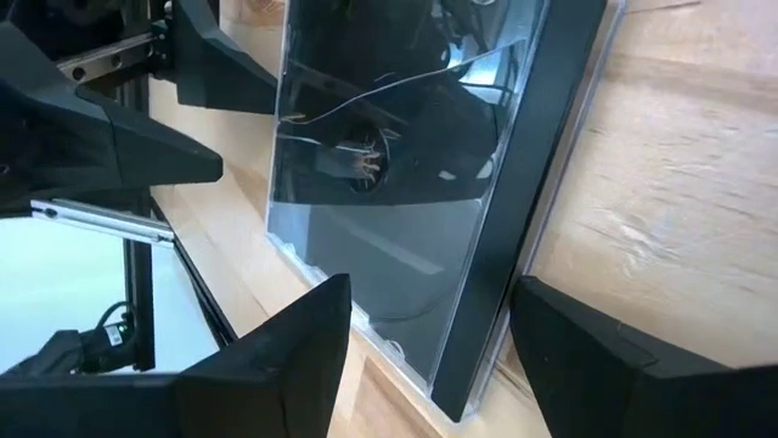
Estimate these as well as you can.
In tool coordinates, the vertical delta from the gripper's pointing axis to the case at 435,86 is 5.1cm up.
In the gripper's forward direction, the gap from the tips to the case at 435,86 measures 3.8cm.
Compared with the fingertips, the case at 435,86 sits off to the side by 0.2cm to the right.
